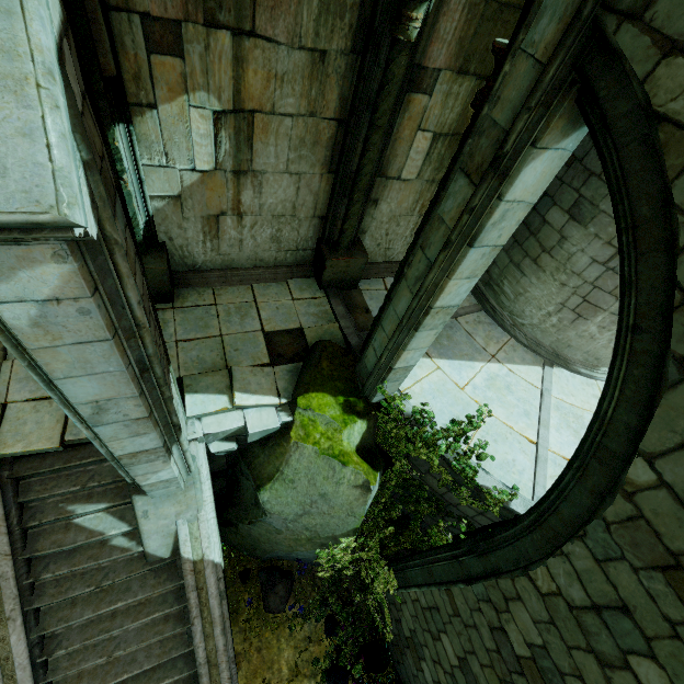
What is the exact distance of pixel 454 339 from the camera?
8.32 m

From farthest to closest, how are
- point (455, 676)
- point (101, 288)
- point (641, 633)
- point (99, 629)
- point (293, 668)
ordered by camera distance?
point (293, 668), point (99, 629), point (455, 676), point (641, 633), point (101, 288)

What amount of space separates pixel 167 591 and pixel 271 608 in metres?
2.30

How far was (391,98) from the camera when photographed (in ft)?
17.3

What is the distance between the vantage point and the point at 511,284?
28.4 feet

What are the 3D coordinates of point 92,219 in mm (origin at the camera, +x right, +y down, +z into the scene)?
(-1200, -587, 1677)

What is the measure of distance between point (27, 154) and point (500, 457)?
7.45 meters

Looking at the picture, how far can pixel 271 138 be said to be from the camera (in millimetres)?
5713

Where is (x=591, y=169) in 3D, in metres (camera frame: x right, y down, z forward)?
(4.69, -3.25, 6.63)

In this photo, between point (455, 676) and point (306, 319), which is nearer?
point (455, 676)

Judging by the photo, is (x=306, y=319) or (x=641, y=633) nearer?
(x=641, y=633)

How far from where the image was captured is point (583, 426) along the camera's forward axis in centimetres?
765

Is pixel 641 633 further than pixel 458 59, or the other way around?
pixel 458 59

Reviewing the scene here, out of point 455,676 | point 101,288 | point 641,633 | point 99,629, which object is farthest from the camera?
point 99,629

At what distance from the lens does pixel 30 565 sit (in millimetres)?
5111

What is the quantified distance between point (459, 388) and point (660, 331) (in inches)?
208

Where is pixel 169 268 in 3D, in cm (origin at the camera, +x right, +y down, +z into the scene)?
(-325, -139, 658)

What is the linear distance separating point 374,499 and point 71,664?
17.7ft

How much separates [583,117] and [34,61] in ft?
11.0

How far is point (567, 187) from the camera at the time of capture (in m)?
7.08

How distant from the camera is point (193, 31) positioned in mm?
4370

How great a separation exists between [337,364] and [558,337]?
5.57m

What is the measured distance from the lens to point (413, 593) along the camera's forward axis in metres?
5.89
